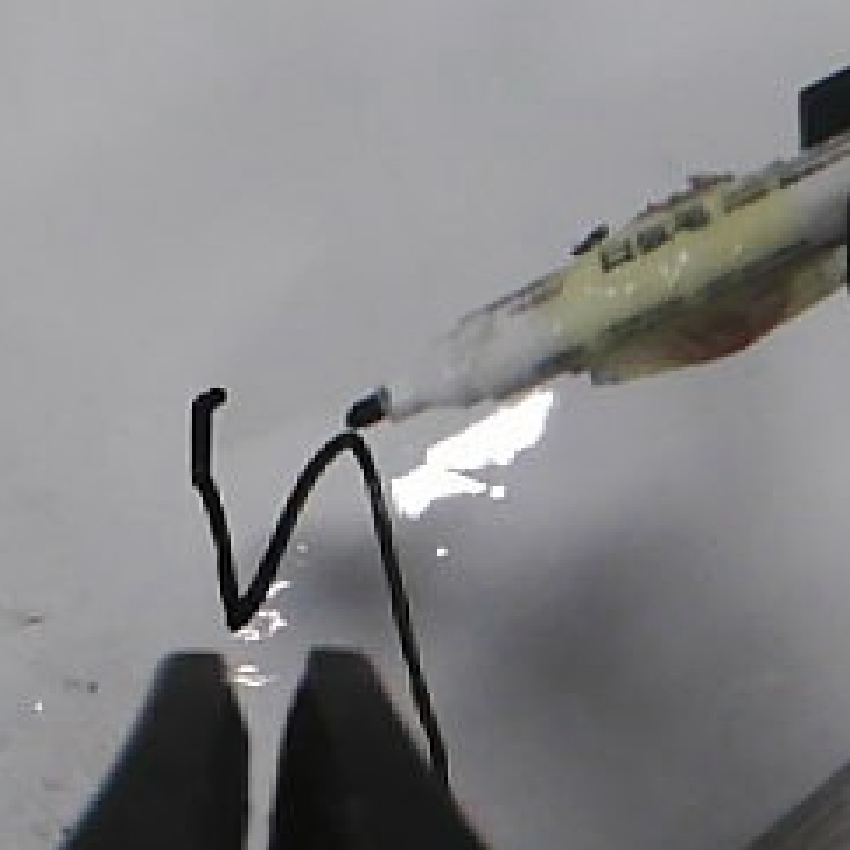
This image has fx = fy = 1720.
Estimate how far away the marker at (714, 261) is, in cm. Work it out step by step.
Actual span ≈ 2.7 cm
Edges: (679, 194), (756, 339)
Span in pixels = √((756 − 679)² + (339 − 194)²) = 164 px
Distance from the camera = focal length × actual span ÷ span in pixels = 1720 × 2.7 ÷ 164 = 28.3 cm
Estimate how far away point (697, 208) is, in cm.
27.0
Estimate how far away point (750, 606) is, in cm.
39.0
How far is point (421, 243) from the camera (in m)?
0.36
